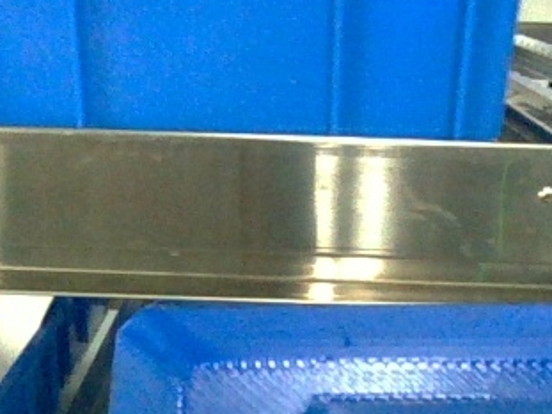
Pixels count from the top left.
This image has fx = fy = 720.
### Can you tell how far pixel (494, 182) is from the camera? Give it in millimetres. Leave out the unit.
352

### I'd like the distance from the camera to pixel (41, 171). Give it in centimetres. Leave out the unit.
36

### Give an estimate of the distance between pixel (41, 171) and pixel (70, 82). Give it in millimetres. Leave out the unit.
50

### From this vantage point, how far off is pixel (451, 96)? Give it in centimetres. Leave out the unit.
37

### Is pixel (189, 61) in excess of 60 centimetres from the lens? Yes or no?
no

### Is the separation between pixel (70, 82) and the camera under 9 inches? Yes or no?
no

